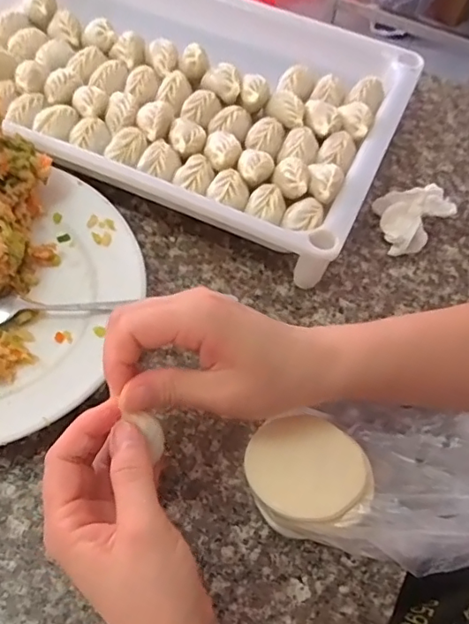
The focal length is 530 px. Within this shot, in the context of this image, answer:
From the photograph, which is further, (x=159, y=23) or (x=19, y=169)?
(x=159, y=23)

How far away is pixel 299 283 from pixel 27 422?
22.9 cm

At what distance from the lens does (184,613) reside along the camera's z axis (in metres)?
0.21

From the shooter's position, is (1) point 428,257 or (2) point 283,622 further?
(1) point 428,257

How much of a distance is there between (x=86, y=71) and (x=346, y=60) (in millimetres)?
240

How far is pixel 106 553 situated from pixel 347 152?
14.13 inches

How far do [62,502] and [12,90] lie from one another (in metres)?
0.36

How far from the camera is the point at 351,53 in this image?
1.851ft

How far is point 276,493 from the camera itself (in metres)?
0.28

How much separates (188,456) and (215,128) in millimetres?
271

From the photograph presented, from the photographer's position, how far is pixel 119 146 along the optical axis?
43.5cm

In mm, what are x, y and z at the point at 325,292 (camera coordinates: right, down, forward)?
(67, -8, 431)

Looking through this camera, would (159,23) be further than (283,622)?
Yes

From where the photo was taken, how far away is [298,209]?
16.37 inches

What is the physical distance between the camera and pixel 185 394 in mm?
262

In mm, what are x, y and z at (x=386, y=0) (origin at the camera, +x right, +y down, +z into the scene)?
(467, -952, 2059)

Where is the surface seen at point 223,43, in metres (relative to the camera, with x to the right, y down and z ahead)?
(-0.016, -0.246, 0.591)

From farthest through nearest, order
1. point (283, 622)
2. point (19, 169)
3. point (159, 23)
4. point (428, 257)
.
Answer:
1. point (159, 23)
2. point (428, 257)
3. point (19, 169)
4. point (283, 622)

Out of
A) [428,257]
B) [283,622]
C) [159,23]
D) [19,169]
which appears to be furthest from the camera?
[159,23]

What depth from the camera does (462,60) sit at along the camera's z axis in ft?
6.59

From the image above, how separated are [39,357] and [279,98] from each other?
0.961 ft

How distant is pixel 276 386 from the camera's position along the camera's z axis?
0.27m

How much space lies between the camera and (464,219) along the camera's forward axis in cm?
49.9
